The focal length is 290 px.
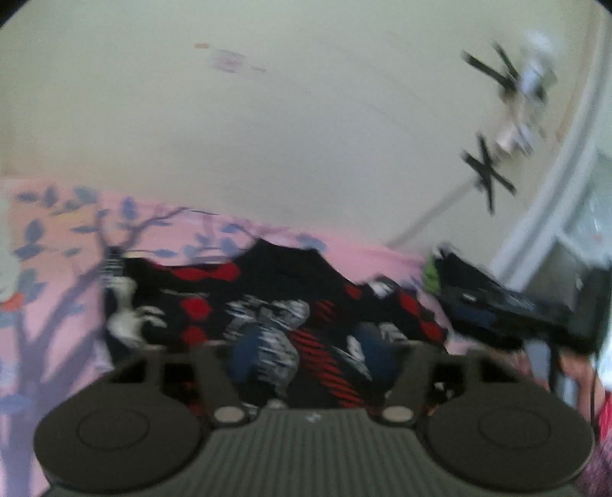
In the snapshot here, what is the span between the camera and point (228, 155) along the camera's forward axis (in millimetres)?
349

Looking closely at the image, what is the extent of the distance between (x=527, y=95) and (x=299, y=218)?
0.536 m

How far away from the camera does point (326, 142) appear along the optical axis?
1.259ft

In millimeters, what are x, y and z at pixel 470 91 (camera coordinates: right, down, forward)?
(284, -310, 394)

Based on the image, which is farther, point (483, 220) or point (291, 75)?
point (483, 220)

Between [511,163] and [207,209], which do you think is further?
[511,163]

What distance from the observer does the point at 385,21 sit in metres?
0.291

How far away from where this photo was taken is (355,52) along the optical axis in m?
0.312

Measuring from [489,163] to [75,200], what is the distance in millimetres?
742

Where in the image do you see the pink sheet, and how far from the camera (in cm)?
(75, 268), 21.0 cm

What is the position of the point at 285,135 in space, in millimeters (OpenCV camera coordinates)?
(-37, -172, 359)

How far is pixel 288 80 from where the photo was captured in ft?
1.030

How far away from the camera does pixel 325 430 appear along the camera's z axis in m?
0.054

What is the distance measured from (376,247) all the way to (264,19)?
0.426 meters

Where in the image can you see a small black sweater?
(275, 305)

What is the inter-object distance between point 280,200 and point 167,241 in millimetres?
173

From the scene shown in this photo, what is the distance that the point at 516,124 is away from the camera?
442mm

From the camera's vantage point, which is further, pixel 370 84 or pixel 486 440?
pixel 370 84

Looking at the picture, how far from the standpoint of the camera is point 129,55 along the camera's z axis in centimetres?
22.2
